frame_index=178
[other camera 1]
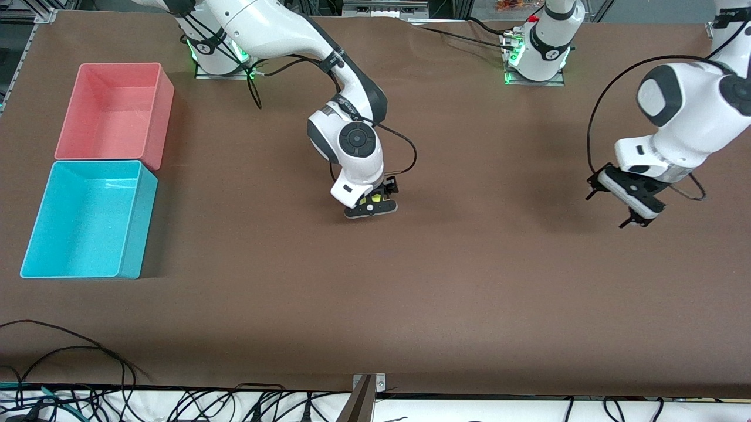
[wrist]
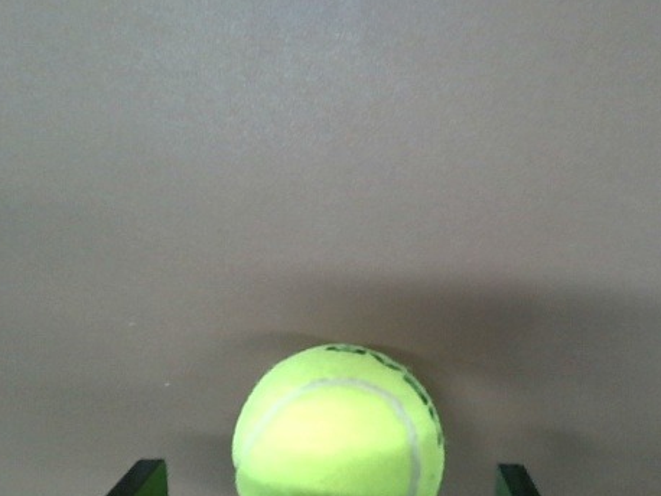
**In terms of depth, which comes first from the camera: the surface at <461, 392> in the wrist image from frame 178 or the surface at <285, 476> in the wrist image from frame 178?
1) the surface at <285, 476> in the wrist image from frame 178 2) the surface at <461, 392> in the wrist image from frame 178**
1)

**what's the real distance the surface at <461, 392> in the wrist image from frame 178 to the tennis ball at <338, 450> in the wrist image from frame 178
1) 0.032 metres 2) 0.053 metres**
2)

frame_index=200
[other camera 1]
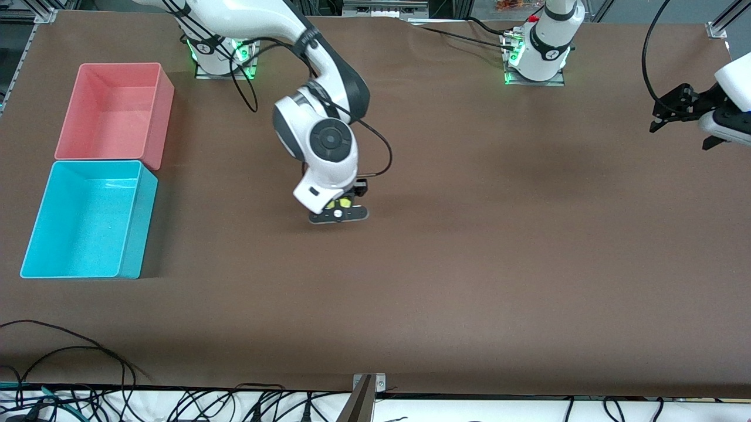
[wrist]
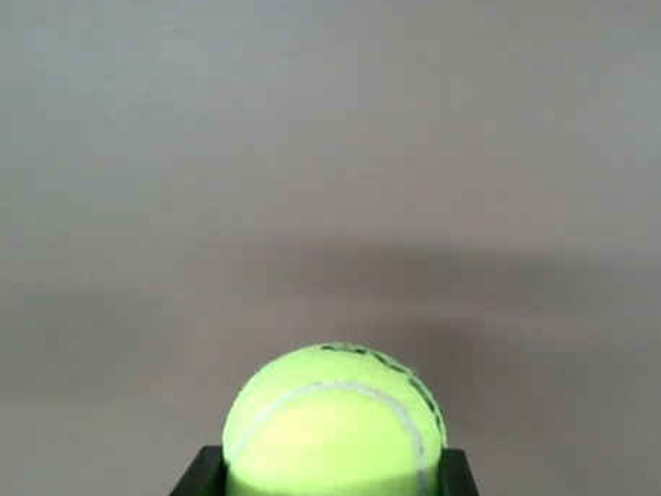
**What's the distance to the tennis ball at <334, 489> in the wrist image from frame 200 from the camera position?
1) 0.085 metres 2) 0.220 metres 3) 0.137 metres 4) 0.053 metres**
3)

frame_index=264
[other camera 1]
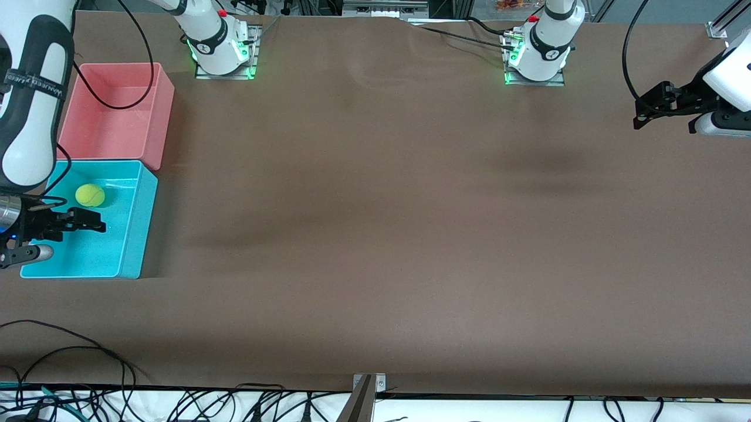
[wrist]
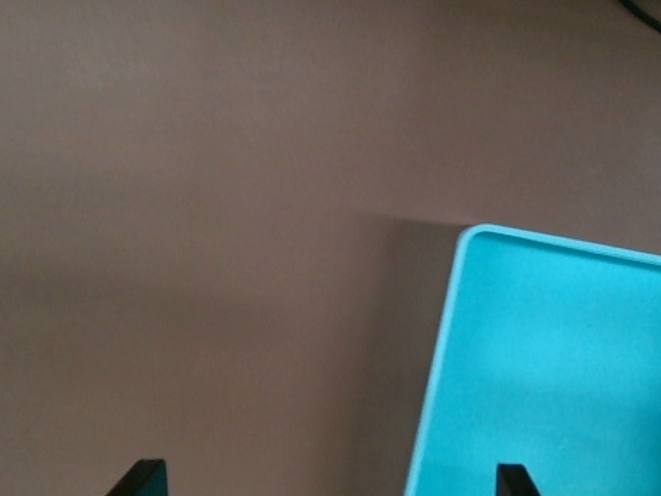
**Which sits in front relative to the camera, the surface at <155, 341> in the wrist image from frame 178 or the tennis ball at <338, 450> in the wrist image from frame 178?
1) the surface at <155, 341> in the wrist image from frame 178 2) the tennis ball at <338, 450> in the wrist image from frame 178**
2)

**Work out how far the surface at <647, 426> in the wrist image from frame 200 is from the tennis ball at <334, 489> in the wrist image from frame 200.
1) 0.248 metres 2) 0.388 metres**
1)

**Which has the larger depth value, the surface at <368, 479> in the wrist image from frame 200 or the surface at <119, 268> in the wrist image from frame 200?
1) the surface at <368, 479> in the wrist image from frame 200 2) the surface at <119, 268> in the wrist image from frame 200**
2)

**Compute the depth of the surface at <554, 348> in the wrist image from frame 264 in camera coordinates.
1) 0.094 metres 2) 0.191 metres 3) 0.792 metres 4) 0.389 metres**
4)

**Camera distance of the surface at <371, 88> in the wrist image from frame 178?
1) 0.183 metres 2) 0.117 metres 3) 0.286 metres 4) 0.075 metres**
1)

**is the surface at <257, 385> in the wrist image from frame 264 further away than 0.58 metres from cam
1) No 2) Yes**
1)

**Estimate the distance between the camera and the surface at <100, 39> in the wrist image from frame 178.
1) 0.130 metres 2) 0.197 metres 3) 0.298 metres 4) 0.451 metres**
2)

